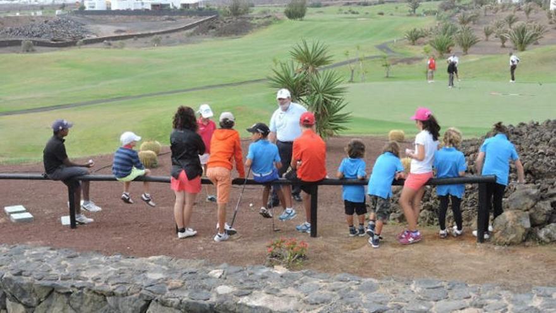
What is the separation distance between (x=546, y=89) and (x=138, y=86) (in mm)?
23566

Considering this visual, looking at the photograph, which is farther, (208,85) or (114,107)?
(208,85)

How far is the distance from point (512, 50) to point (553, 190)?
42.7m

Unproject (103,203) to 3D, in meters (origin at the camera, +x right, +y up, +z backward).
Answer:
(-2.98, -0.80, -12.68)

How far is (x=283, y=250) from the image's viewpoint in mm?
8336

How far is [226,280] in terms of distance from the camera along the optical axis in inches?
285

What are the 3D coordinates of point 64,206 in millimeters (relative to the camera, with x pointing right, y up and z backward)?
(-3555, -832, -12375)

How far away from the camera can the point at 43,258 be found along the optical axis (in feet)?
27.6

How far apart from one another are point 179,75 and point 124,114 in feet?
63.9

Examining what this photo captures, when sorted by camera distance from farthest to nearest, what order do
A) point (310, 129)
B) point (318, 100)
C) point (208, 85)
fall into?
point (208, 85) > point (318, 100) > point (310, 129)

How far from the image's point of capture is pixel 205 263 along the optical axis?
8008 mm

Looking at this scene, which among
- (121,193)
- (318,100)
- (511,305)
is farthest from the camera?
(318,100)

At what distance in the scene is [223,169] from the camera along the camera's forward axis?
31.1 feet

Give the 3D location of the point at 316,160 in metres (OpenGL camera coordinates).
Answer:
(0.49, -0.06, -9.40)

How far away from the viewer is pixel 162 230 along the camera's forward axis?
1030 cm

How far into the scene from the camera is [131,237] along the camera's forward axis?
9977 mm

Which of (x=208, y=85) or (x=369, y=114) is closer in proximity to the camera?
(x=369, y=114)

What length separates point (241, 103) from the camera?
27.4m

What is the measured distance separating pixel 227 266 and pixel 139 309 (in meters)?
1.00

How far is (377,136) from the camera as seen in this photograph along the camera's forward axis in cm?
1944

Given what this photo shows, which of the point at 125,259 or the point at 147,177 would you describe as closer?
the point at 125,259

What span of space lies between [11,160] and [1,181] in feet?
11.0

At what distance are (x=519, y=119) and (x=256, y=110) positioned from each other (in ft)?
29.6
